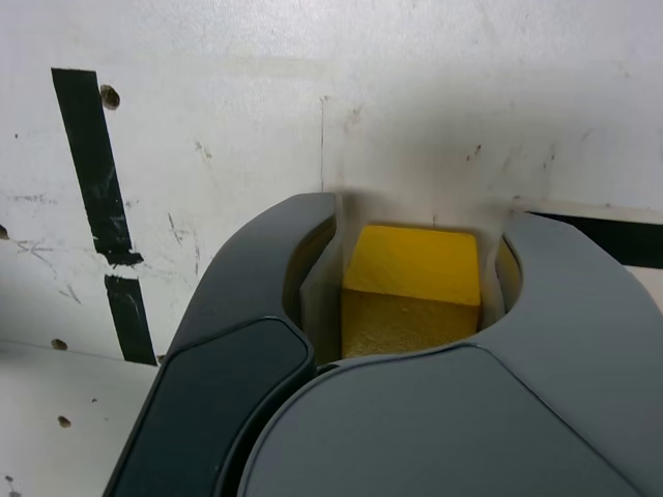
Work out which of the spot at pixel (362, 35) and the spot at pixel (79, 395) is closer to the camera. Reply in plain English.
The spot at pixel (362, 35) and the spot at pixel (79, 395) differ in depth, and the closer of them is the spot at pixel (362, 35).
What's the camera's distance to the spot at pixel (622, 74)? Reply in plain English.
Relative to the camera, the spot at pixel (622, 74) sits at a depth of 12.7 cm.
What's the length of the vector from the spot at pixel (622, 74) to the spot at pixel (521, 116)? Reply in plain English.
The vector from the spot at pixel (622, 74) to the spot at pixel (521, 116) has a length of 3.1 cm.
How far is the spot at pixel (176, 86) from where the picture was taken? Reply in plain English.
The distance between the lens and the spot at pixel (176, 86) is 15.3 cm.
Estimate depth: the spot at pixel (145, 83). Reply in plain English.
The z-distance from the camera to the spot at pixel (145, 83) is 15.4 cm.
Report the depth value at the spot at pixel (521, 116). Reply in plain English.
Along the camera's viewing axis, the spot at pixel (521, 116) is 13.7 cm out.
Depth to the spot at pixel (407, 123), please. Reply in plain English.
The distance between the lens and the spot at pixel (407, 123) is 14.4 cm.
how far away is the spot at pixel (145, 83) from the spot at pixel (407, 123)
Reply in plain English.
The spot at pixel (407, 123) and the spot at pixel (145, 83) sit about 10.1 cm from each other.
